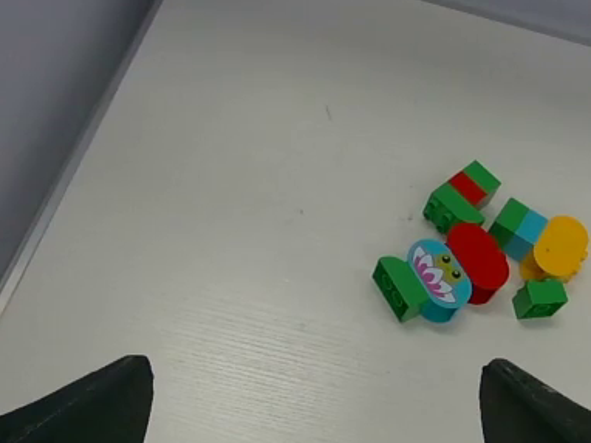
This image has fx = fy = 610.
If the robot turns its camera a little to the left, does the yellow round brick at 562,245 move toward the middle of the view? no
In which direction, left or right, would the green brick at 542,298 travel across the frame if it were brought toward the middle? left
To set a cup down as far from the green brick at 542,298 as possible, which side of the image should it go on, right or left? left
